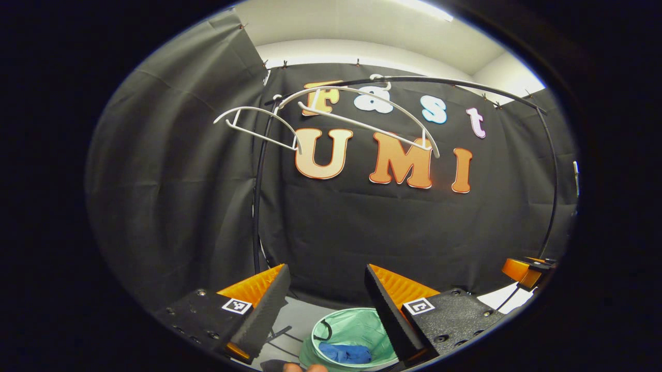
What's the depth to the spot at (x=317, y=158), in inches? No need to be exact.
I'd say 36 in.
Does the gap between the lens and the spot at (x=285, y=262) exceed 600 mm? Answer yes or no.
yes
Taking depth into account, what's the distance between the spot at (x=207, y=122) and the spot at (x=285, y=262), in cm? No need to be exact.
It comes to 108 cm.
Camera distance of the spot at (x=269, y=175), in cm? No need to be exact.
It's about 99 cm away.
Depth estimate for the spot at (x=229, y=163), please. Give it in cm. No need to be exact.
I'd estimate 76 cm.
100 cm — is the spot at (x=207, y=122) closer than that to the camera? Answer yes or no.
yes
